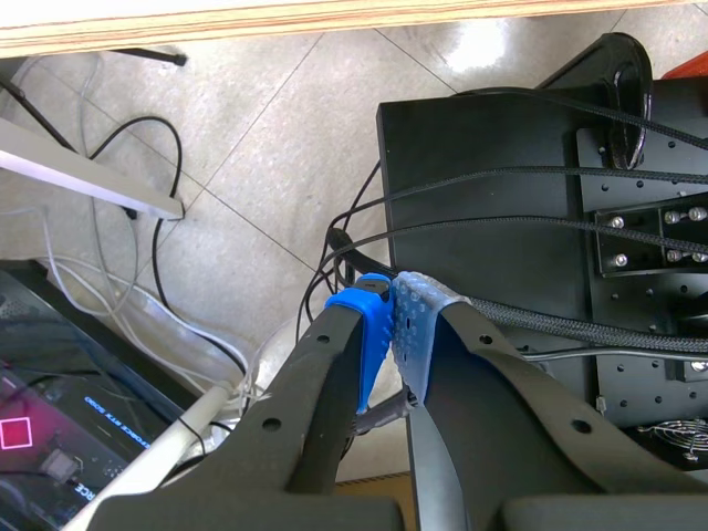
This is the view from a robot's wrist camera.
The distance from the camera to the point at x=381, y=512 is 4.4 centimetres.
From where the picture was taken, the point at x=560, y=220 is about 26.7 centimetres away.
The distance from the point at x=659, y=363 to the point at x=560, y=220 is 18.4 centimetres.
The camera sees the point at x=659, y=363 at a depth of 35.3 centimetres.
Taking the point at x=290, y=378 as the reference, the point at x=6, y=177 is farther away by 73.2 centimetres.
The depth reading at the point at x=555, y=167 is 25.4 centimetres.
